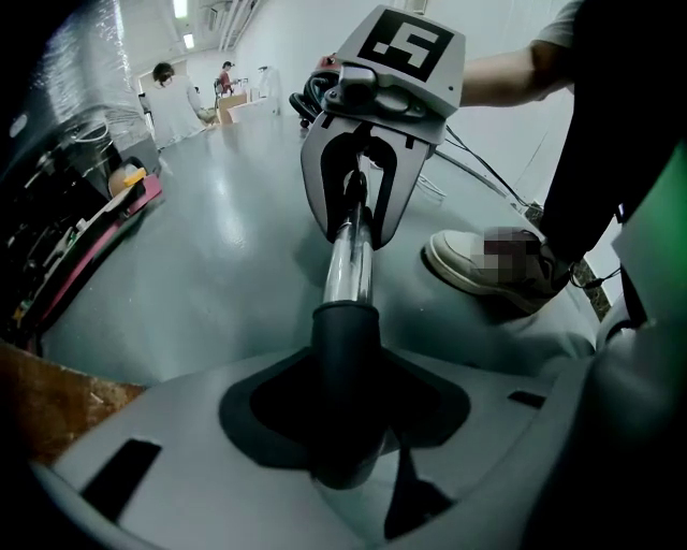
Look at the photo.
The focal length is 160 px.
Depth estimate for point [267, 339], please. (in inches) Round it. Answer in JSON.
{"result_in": 6}
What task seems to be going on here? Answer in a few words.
Handling a metal tube with two grippers
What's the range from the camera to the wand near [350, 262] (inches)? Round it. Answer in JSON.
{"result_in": 4}
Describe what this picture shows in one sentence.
In a wide-angle view of a room with a shiny grey-green floor, two grippers hold a shiny metal tube with a black end, while a person stands at the right and two other people are in the background.
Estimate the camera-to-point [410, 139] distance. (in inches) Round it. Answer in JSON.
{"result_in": 4}
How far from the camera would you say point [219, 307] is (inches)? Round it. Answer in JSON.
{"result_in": 7}
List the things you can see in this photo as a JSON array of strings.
["gripper with a black-and-white square marker", "metal tube with a black end", "near gripper jaws", "person's arm", "dark trousers", "light-coloured shoe", "cables", "grey-green floor", "people in the background", "cardboard box", "ceiling lights", "clear plastic wrapping", "pink-edged item", "brown surface"]
